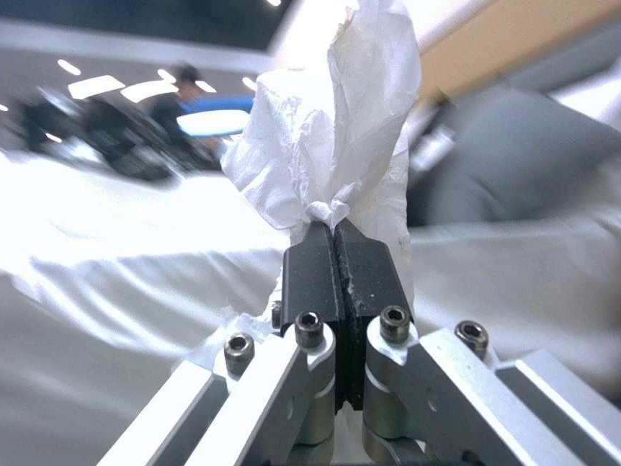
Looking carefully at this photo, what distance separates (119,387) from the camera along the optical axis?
39.7cm

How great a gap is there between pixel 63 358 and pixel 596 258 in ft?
2.257

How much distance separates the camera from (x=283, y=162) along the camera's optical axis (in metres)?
0.152

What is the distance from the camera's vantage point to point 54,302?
0.383m

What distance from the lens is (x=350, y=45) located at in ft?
0.463

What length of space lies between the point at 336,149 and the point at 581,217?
552 millimetres

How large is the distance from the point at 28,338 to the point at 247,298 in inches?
9.75

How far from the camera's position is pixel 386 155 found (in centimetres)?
14.7

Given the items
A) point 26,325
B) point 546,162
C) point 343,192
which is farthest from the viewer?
point 546,162

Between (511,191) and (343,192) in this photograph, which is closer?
(343,192)

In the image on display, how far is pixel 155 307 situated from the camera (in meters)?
0.423

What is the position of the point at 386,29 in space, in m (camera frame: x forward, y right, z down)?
(0.144, 0.031, -0.063)

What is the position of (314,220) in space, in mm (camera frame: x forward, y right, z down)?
(141, 1, -4)

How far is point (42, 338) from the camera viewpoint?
37.8 centimetres

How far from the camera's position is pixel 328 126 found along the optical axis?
0.147 meters

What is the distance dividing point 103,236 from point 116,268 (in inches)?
2.06

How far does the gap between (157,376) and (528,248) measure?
1.560 ft

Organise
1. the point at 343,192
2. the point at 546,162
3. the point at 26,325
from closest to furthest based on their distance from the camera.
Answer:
the point at 343,192, the point at 26,325, the point at 546,162

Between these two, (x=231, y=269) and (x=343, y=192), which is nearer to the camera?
(x=343, y=192)

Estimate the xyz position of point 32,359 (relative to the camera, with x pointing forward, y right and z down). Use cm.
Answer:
(37.6, -31.1, 10.6)

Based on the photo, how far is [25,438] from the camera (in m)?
0.372

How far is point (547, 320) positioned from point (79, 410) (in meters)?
0.577
